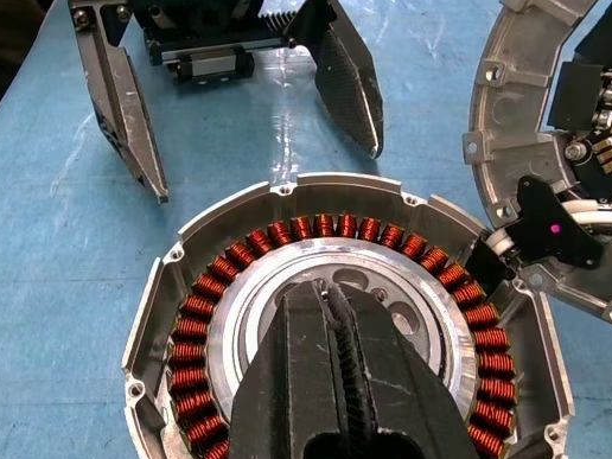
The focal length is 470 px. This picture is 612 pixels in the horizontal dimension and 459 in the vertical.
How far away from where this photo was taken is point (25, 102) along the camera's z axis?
0.675 feet

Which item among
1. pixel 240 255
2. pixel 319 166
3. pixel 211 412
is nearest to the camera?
pixel 211 412

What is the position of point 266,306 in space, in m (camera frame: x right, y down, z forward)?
(-0.010, 0.019, 0.111)

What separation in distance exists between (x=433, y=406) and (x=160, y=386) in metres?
0.064

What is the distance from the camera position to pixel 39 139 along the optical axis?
0.622 ft

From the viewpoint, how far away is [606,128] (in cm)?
10.4

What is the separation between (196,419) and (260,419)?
42mm

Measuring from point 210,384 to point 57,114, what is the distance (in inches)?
6.22

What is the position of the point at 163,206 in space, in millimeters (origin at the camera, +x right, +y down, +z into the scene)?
(-52, -8, 167)

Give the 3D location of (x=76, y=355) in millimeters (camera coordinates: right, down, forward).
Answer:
(-67, 37, 130)

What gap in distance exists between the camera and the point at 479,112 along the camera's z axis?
0.383ft

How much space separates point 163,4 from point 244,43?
3.8 cm

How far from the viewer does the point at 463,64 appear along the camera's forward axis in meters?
0.239

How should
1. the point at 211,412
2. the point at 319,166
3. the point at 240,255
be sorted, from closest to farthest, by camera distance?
1. the point at 211,412
2. the point at 240,255
3. the point at 319,166

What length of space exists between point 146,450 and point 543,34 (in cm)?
12.0

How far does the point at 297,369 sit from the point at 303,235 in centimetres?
6.4

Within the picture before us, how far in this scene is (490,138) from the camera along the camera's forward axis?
0.382 feet

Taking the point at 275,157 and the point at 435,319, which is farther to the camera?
the point at 275,157

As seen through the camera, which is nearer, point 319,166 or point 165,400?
point 165,400

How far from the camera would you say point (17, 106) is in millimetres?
204

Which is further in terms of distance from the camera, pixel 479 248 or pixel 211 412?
pixel 479 248

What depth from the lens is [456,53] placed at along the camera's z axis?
0.800 feet

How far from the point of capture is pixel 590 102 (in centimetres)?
10.4
